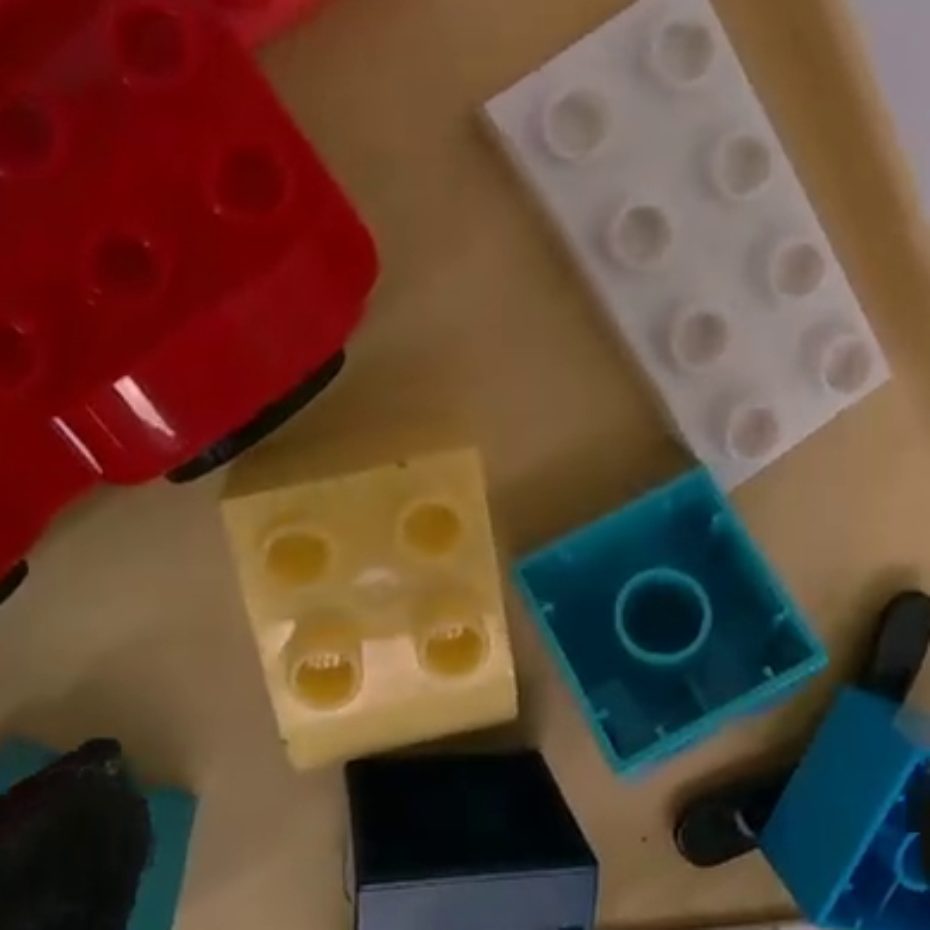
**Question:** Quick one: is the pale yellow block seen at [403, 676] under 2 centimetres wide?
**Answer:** no

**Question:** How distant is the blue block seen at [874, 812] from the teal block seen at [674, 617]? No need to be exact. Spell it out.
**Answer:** four centimetres

